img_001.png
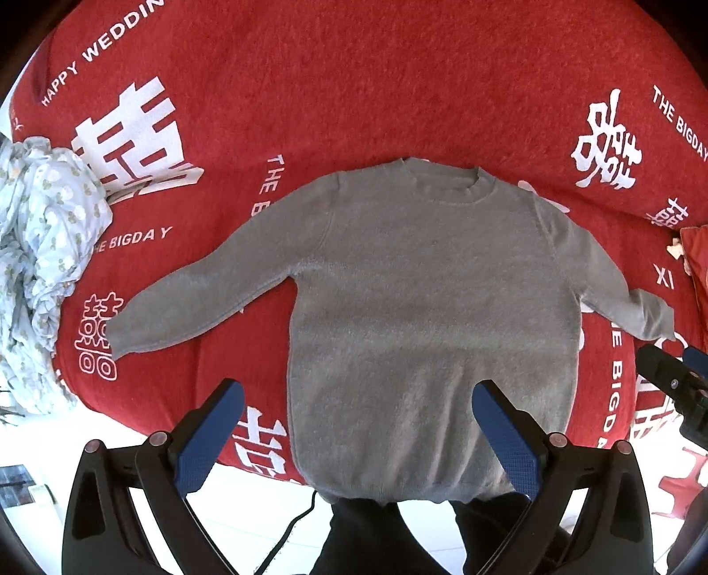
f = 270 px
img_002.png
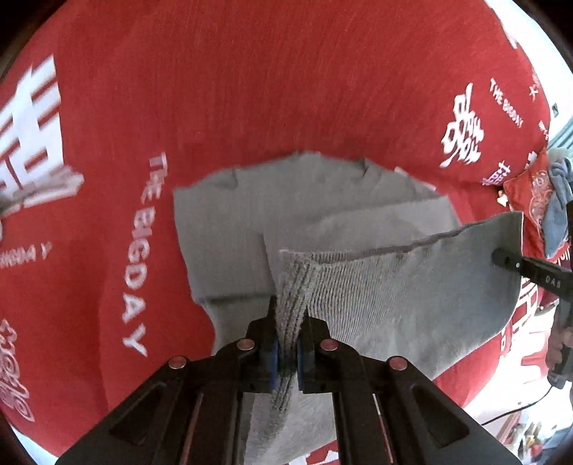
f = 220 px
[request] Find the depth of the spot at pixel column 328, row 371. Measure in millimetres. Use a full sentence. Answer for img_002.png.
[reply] The estimated depth of the spot at pixel column 328, row 371 from the camera is 72 mm.
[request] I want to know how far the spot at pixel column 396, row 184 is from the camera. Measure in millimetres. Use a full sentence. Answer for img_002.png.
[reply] Looking through the camera, the spot at pixel column 396, row 184 is about 344 mm away.
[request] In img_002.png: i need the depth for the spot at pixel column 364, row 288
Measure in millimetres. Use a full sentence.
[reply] The z-distance from the camera to the spot at pixel column 364, row 288 is 165 mm.
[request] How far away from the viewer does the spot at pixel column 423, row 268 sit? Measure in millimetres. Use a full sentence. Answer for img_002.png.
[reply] From where the picture was taken, the spot at pixel column 423, row 268 is about 180 mm away.
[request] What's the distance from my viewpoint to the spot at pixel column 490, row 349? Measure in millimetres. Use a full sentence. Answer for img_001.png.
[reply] In camera coordinates, the spot at pixel column 490, row 349 has a depth of 256 mm.
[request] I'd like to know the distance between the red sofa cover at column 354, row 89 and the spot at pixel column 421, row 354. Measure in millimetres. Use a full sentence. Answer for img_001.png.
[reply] The real-world distance between the red sofa cover at column 354, row 89 and the spot at pixel column 421, row 354 is approximately 294 mm.
